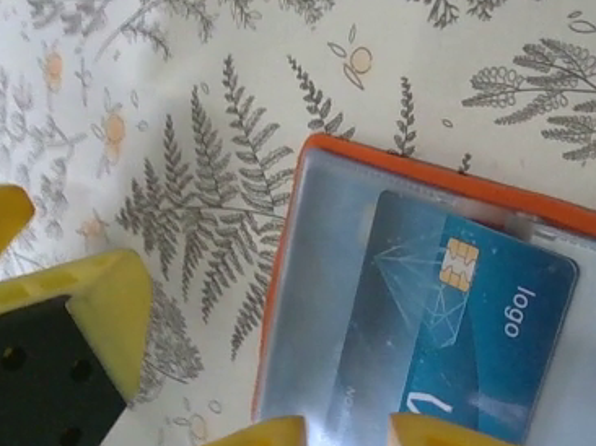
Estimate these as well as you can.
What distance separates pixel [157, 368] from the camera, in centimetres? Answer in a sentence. Looking through the camera, pixel [157, 368] is about 25.3 centimetres away.
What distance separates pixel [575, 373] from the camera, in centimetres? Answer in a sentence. Looking through the camera, pixel [575, 373] is about 13.1 centimetres away.
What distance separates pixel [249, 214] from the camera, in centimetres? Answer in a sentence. Looking through the camera, pixel [249, 214] is about 21.3 centimetres away.
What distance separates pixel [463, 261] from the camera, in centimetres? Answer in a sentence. Looking through the camera, pixel [463, 261] is about 14.9 centimetres away.
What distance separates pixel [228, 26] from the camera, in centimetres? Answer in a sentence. Looking through the camera, pixel [228, 26] is about 21.5 centimetres away.
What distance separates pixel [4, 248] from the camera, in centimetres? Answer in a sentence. Looking through the camera, pixel [4, 248] is about 26.3 centimetres away.
